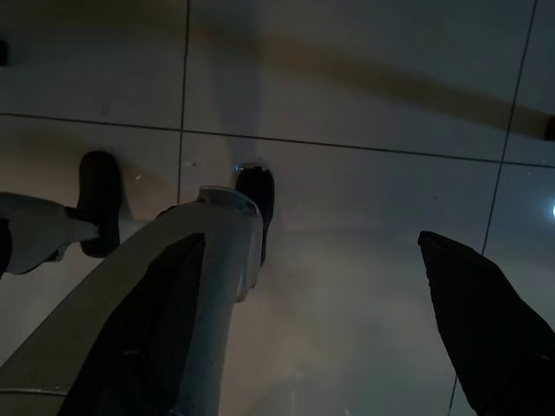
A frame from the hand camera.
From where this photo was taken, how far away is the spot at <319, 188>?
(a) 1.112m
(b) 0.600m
b
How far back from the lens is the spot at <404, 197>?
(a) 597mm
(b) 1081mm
a
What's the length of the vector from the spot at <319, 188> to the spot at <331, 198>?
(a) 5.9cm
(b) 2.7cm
b
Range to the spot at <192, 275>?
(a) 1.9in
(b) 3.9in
b
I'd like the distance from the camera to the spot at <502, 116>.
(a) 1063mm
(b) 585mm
b
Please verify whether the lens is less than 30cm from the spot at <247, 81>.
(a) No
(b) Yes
a
